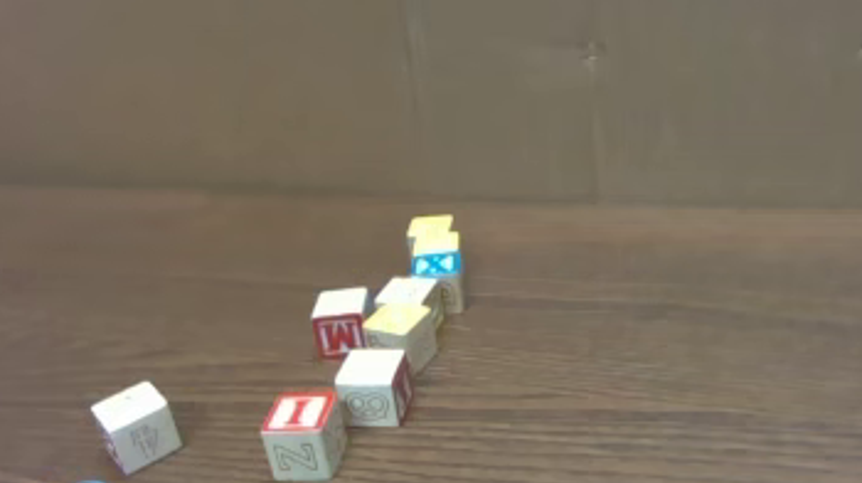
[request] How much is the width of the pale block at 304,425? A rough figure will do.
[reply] I'd put it at 4 cm.
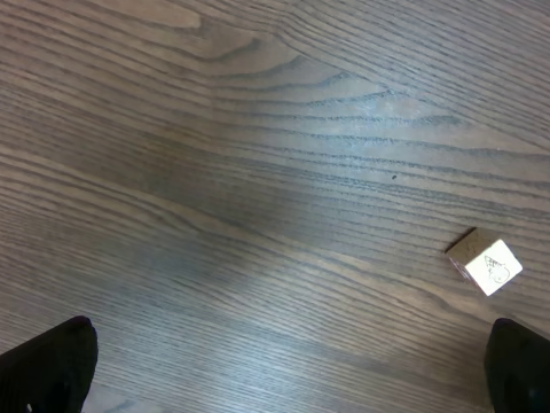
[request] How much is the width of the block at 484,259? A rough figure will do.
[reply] I'd put it at 4 cm.
